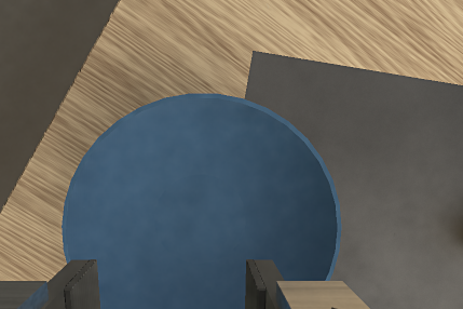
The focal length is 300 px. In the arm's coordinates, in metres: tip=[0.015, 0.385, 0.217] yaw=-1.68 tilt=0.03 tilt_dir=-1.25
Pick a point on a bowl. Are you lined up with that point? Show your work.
Bowl: at (199, 205)
Where the gripper would land: (183, 200)
Error right in the picture ≈ 0.014 m
Error up in the picture ≈ -0.006 m
Picture right, in the arm's axes = (cos(yaw), sin(yaw)) = (cos(-1.68), sin(-1.68)) = (-0.109, -0.994)
Picture up, in the arm's axes = (-sin(yaw), cos(yaw)) = (0.994, -0.109)
Move = error right × picture right + error up × picture up = 0.014 × (-0.109, -0.994) + (-0.006) × (0.994, -0.109) = (-0.007, -0.013) m
Goal = tip + move = (0.015, 0.385) + (-0.007, -0.013) = (0.008, 0.372) m
Length of the move = √((-0.007)² + (-0.013)²) = 0.015 m
Lined up (within 0.02 m)? 0.015 < 0.02, so yes
